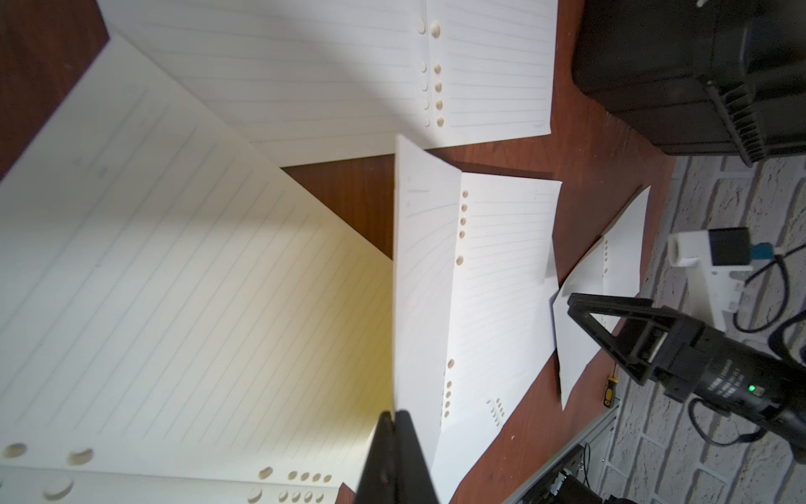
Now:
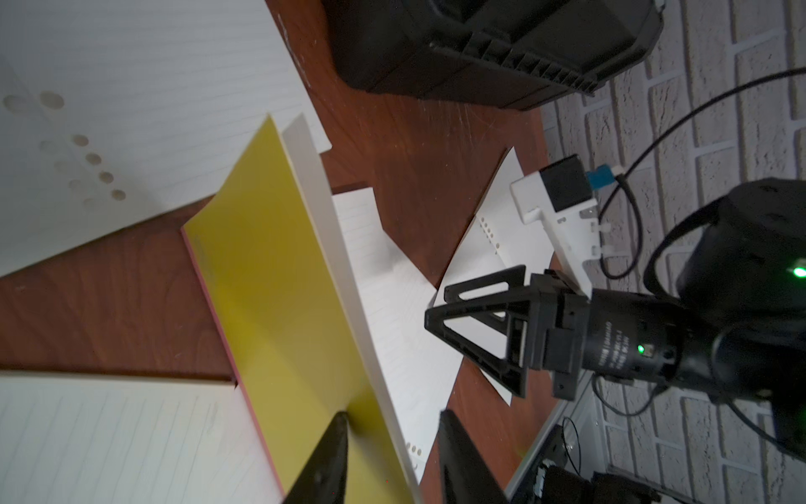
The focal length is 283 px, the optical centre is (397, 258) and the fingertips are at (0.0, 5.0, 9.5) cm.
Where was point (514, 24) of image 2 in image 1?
[764, 89]
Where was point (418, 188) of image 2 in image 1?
[579, 194]
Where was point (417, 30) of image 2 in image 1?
[706, 65]
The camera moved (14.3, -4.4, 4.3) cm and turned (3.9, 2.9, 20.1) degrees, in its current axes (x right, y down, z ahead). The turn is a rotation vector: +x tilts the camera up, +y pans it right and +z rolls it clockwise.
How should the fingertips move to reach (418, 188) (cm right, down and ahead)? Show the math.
Match in image 1: (579, 194)
Lens distortion: small
Corrected for the turn = (579, 194) rotated by (-3.9, -2.9, -20.1) degrees = (529, 162)
Disparity in x = 529 − 418 = 111 px
Pixels from centre = 529 − 397 = 132 px
Depth = (focal length × move right − pixels from centre × move ahead) ÷ disparity = (283 × 14.3 − 132 × 4.3) ÷ 111 = (4046.9 − 567.6) ÷ 111 = 3479.3 ÷ 111 = 31.3 cm
Right of the camera ≈ 2.3 cm
Down from the camera ≈ -7.2 cm
From the fingertips = (right, down, depth) − fingertips = (2.3, -7.2, 31.3) − (0.0, 5.0, 9.5) = (2.3, -12.2, 21.8) cm
Between the fingers? no
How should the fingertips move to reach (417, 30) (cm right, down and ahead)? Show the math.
Match in image 1: (706, 65)
Lens distortion: small
Corrected for the turn = (706, 65) rotated by (-3.9, -2.9, -20.1) degrees = (590, 18)
Disparity in x = 590 − 417 = 173 px
Pixels from centre = 590 − 397 = 193 px
Depth = (focal length × move right − pixels from centre × move ahead) ÷ disparity = (283 × 14.3 − 193 × 4.3) ÷ 173 = (4046.9 − 829.9) ÷ 173 = 3217 ÷ 173 = 18.6 cm
Right of the camera ≈ 1.3 cm
Down from the camera ≈ -14.1 cm
From the fingertips = (right, down, depth) − fingertips = (1.3, -14.1, 18.6) − (0.0, 5.0, 9.5) = (1.3, -19.1, 9.1) cm
Between the fingers? no
